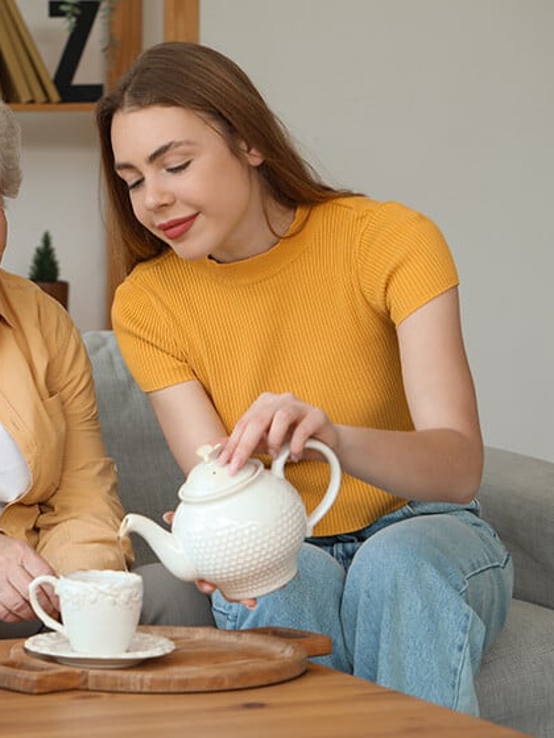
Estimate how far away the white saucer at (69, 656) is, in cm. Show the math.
Edges: (23, 649), (175, 649)
Actual span: about 14.1 cm
Apparent span = 175 - 23 = 152 px
Focal length: about 2320 px
Depth = focal length * actual span / apparent span = 2320 * 14.1 / 152 = 215.2 cm
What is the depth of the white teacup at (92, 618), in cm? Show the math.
Edges: (28, 597), (142, 597)
Actual span: about 10.5 cm
Apparent span = 142 - 28 = 114 px
Depth = focal length * actual span / apparent span = 2320 * 10.5 / 114 = 213.7 cm
